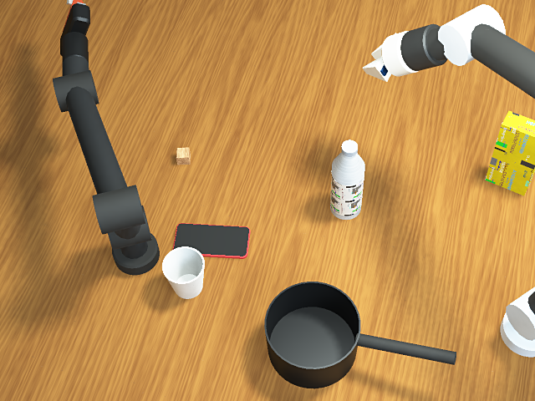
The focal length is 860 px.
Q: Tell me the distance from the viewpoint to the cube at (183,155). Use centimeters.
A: Around 182 cm
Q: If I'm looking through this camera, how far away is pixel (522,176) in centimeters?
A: Around 172 cm
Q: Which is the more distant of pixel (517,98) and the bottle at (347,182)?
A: Pixel (517,98)
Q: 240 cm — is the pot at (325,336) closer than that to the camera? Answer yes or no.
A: Yes
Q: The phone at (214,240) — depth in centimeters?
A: Around 173 cm
